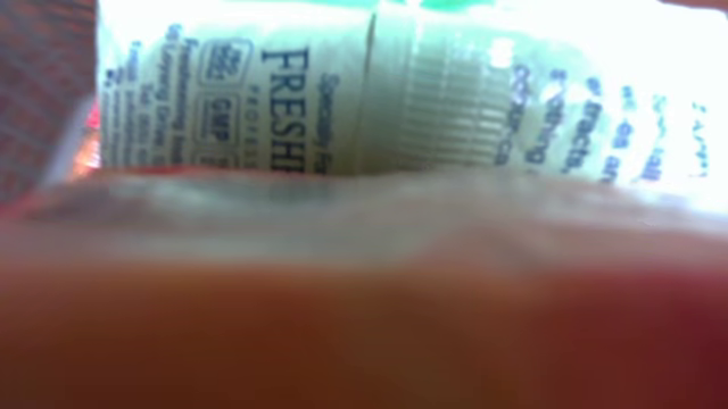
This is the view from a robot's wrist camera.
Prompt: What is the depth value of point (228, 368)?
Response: roughly 0.058 metres

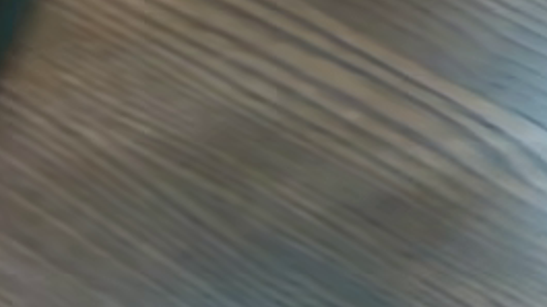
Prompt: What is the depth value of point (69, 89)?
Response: roughly 0.237 metres

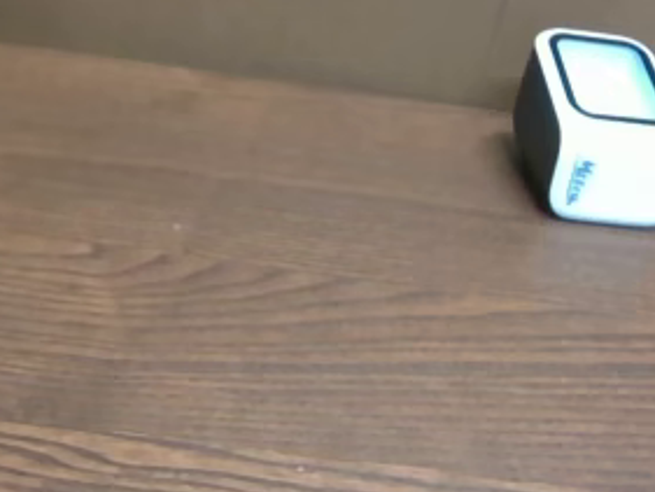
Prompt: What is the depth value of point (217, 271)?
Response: roughly 0.394 metres

